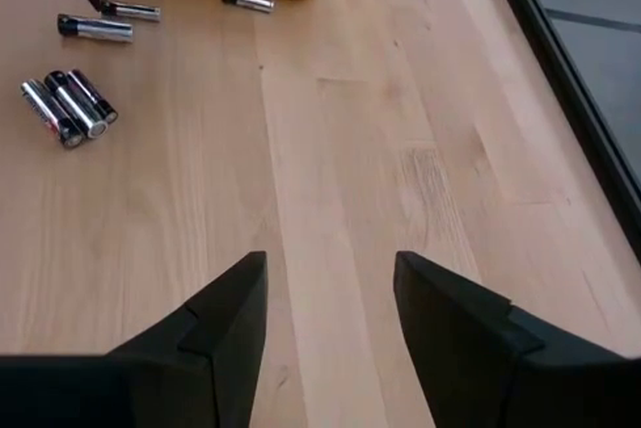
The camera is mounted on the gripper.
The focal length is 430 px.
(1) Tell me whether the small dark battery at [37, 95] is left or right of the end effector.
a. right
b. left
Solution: b
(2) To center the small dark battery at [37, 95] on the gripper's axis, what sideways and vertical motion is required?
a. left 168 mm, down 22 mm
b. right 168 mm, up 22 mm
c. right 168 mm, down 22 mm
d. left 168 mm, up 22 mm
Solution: d
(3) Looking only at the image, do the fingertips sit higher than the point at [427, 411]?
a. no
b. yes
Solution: b
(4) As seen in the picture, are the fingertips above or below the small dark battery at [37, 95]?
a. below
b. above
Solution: a
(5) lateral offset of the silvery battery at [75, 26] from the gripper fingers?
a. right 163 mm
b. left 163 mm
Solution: b
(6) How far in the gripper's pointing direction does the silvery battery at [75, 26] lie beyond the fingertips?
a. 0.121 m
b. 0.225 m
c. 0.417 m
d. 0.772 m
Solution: b
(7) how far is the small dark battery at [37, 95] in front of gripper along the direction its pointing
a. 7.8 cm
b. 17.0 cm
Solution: b
